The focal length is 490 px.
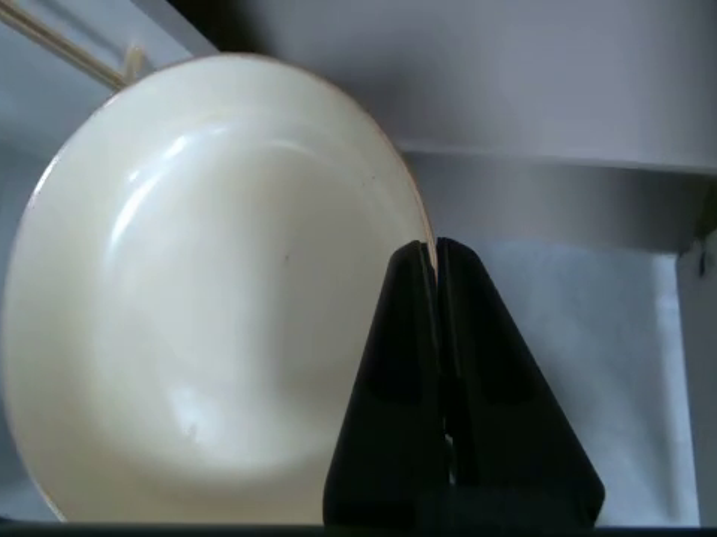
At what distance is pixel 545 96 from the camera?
1.327ft

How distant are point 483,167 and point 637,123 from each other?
1.183 feet

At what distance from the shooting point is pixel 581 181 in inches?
26.82

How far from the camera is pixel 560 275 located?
0.780 meters

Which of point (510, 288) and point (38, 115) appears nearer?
point (38, 115)

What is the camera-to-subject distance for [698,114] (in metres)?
0.360

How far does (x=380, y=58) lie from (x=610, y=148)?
225 millimetres

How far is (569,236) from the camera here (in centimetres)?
68.1

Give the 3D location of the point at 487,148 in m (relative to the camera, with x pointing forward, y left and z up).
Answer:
(0.428, -0.116, 0.108)

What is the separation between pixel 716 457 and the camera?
48.8 cm

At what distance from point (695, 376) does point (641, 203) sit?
242 millimetres

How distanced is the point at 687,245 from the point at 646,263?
0.431 ft

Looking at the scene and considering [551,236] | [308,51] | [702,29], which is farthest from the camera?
[551,236]

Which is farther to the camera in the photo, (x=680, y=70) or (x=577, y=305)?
(x=577, y=305)

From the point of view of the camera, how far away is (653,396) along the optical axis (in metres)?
0.693

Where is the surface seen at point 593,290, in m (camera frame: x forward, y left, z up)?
(0.757, -0.380, -0.035)

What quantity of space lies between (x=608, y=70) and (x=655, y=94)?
41 millimetres

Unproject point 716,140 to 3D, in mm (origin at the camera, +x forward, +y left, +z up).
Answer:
(356, -278, 100)

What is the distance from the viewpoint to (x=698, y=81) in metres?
0.358

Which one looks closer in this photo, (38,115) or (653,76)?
(653,76)

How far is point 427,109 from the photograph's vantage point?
44.8cm

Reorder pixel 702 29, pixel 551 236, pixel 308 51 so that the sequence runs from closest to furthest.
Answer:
pixel 702 29 < pixel 308 51 < pixel 551 236

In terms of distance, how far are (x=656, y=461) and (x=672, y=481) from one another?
0.103 ft
